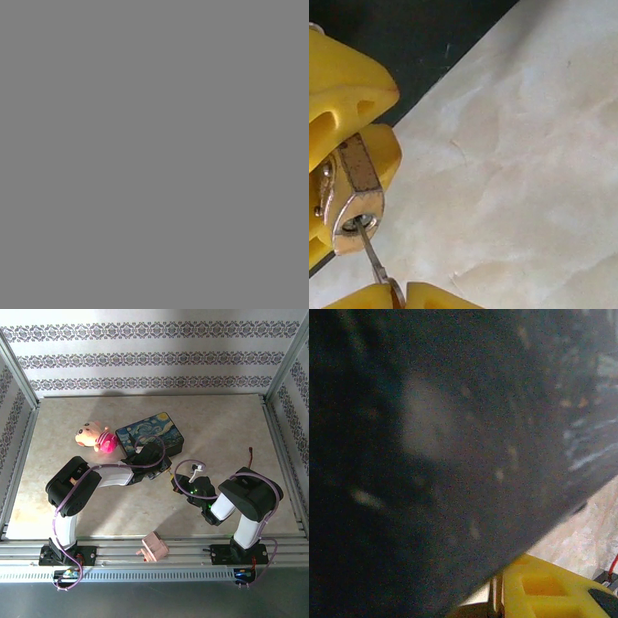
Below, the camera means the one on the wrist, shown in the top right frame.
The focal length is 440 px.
Which is closer to the camera if you compare the point at (463, 64) and the small brass padlock at (351, 194)? Use a full sentence.
In the comparison between the point at (463, 64) and the small brass padlock at (351, 194), the closer to the camera is the small brass padlock at (351, 194).

How far does the camera sit from the point at (584, 211)? Use a full sentence.
The distance between the lens and the point at (584, 211) is 12 cm.

Determine whether the point at (380, 161) or the point at (486, 12) is closer to the camera. Use a full sentence.
Of the point at (486, 12) and the point at (380, 161), the one nearer the lens is the point at (380, 161).

What's the distance to the point at (423, 188) from the camera position? Tell me briefly.
The camera depth at the point at (423, 188) is 16 cm.

Please tell me the depth of the point at (540, 18) as seen from the camera. Tell me briefly.
The depth of the point at (540, 18) is 15 cm.

